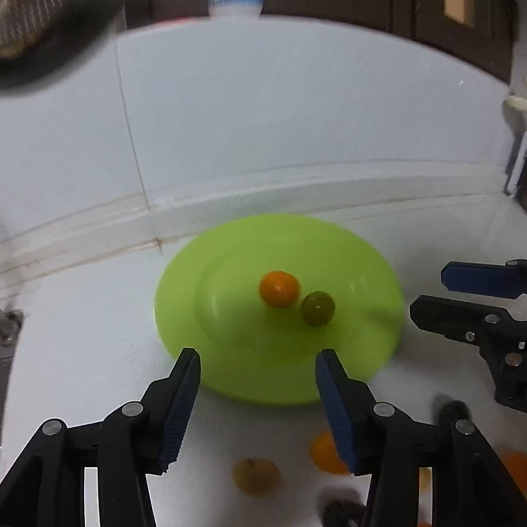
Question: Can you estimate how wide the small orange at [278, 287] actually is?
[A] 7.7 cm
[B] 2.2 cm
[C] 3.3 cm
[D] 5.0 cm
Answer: C

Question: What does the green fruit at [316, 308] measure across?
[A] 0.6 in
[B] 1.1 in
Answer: B

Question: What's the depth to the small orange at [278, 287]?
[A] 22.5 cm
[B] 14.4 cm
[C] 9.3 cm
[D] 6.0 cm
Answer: A

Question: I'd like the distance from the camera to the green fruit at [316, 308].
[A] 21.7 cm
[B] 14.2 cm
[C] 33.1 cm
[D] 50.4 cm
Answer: A

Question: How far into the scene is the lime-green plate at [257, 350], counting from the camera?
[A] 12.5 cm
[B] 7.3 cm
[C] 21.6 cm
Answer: C

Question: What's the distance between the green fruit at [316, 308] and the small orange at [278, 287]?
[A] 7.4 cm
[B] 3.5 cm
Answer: B

